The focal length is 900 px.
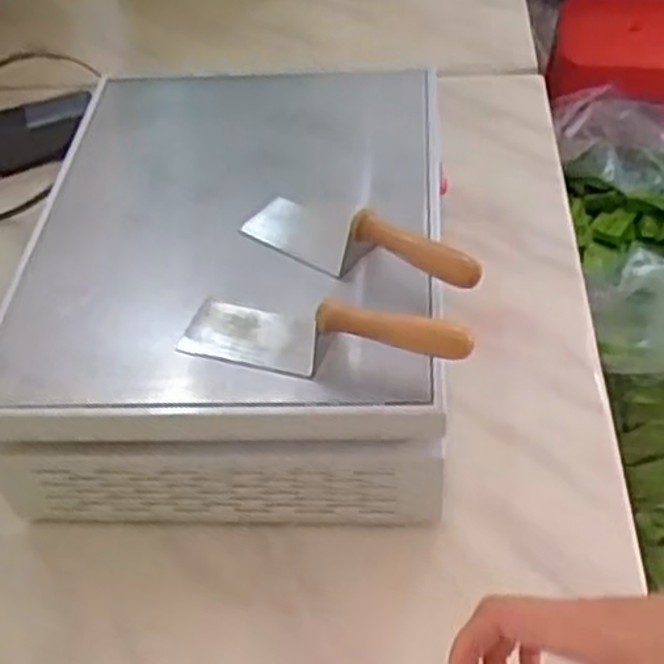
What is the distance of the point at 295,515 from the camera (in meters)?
0.642

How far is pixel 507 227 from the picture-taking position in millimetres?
877

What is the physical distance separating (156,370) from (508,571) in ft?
0.932

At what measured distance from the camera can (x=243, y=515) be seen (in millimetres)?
643

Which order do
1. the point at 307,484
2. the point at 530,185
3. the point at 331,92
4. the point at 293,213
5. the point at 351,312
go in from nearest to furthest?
the point at 351,312 < the point at 307,484 < the point at 293,213 < the point at 331,92 < the point at 530,185

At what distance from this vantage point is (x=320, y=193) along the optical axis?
0.698m

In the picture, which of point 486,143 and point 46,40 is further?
point 46,40

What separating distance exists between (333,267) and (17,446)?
9.62 inches

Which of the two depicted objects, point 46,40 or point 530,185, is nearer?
point 530,185

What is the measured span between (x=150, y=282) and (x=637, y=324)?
2.456 feet

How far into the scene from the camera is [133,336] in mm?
625

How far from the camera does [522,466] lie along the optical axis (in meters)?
0.689

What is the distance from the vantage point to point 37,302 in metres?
0.630

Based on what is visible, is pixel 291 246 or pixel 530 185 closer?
pixel 291 246

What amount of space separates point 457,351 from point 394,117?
308 millimetres

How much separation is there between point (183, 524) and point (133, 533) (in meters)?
0.037

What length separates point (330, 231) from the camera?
2.179 feet

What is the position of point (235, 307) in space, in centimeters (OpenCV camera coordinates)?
(-6.6, -1.6, 62.0)

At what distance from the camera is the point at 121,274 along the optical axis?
66.1 centimetres

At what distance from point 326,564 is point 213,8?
2.535 feet

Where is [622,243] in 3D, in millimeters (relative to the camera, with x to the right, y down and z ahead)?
(479, -146, 1465)

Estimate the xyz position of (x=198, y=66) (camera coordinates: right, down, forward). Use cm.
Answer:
(-16.2, -32.3, 111.2)

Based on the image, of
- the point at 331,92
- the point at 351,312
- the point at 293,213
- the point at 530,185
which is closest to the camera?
the point at 351,312
